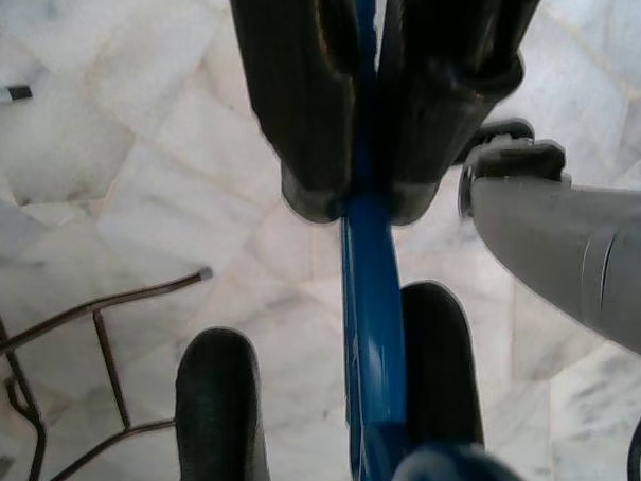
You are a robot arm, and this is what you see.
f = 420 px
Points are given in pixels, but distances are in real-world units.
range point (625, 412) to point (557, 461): 21.6 cm
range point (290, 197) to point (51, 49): 82.3 cm
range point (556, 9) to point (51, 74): 82.7 cm
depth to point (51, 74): 72.5 cm
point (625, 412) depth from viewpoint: 95.3 cm
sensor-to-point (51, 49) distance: 70.6 cm
